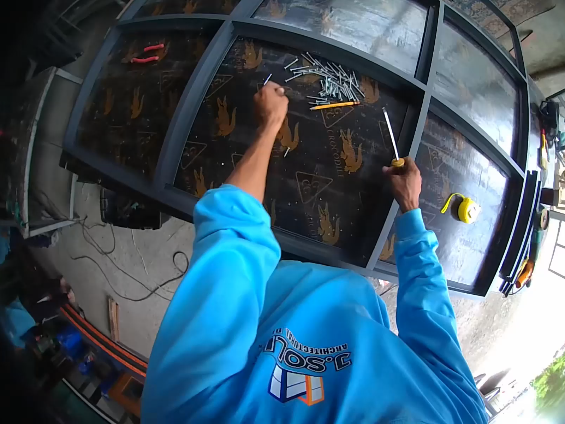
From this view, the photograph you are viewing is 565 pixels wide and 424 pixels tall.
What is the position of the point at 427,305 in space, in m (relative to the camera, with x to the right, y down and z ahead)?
(0.246, 0.166, 0.288)

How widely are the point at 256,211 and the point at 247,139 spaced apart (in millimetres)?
292

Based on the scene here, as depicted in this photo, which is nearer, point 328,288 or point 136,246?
point 328,288

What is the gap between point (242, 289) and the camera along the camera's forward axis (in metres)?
0.22

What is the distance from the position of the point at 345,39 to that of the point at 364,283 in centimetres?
64.7

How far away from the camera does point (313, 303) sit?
0.30 m

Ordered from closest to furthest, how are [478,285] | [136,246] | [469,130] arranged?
1. [469,130]
2. [478,285]
3. [136,246]

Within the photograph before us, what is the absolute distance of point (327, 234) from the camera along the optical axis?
0.54 meters

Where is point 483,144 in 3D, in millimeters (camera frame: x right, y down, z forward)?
(650, -226, 450)

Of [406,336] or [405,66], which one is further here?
[405,66]

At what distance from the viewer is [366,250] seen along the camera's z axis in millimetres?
529

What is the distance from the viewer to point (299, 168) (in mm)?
518

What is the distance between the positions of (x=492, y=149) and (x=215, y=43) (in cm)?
93.1

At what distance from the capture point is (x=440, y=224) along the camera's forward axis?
516 millimetres

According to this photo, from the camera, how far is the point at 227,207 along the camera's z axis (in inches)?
10.33

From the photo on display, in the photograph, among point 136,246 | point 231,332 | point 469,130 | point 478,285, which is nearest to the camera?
point 231,332

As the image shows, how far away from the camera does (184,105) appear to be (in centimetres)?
46.4

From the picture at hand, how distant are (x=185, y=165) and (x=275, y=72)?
0.34m

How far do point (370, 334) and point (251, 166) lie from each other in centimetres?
30.3

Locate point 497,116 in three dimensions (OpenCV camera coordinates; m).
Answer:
(0.784, -0.364, 0.438)

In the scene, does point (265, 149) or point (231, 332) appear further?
point (265, 149)

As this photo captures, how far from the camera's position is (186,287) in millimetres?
184

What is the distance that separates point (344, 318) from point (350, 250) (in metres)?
0.27
